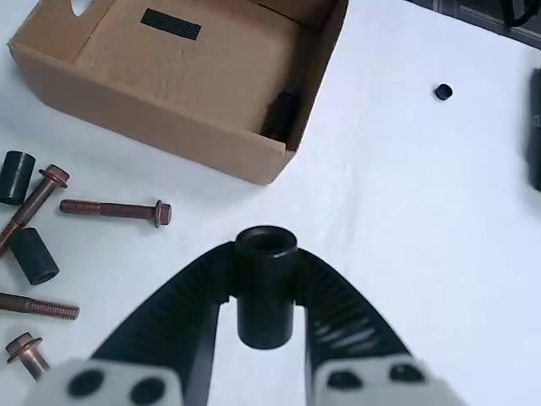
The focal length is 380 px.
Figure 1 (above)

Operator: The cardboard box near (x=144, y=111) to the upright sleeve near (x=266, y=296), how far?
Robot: 0.177 metres
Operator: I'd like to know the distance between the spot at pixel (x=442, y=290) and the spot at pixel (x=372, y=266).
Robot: 0.063 metres
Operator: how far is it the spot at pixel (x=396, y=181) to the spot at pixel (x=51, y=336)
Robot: 0.288 metres
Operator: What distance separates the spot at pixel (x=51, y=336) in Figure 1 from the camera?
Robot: 0.240 metres
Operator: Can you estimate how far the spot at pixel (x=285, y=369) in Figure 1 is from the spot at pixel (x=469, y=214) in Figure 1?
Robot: 0.215 metres
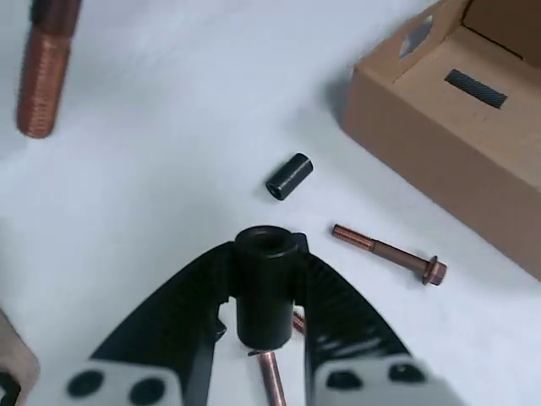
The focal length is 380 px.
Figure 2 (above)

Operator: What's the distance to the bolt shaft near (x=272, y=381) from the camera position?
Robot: 0.206 metres
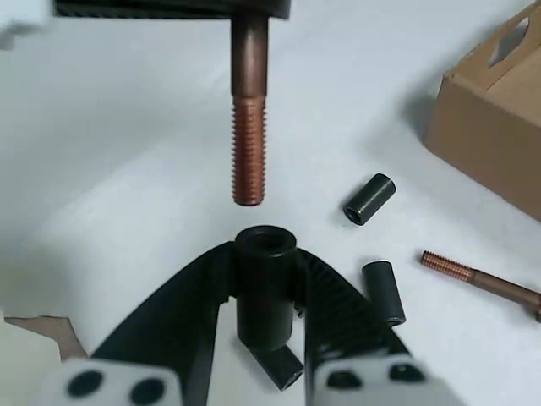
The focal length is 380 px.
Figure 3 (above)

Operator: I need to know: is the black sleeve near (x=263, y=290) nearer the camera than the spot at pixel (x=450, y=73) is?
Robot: Yes
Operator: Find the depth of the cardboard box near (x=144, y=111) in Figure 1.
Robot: 0.252 metres
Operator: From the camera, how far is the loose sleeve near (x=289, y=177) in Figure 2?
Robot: 0.265 metres
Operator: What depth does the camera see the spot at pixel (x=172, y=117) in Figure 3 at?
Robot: 0.322 metres
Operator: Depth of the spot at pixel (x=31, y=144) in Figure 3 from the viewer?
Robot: 0.322 metres
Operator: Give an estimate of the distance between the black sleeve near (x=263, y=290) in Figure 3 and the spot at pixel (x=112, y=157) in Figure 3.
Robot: 0.230 metres
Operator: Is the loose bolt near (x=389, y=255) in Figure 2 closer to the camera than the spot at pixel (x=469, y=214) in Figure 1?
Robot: Yes
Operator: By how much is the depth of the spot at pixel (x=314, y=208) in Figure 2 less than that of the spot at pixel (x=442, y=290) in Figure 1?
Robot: 0.043 metres
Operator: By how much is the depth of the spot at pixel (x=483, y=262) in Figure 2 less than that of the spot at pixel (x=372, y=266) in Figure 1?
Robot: 0.050 metres
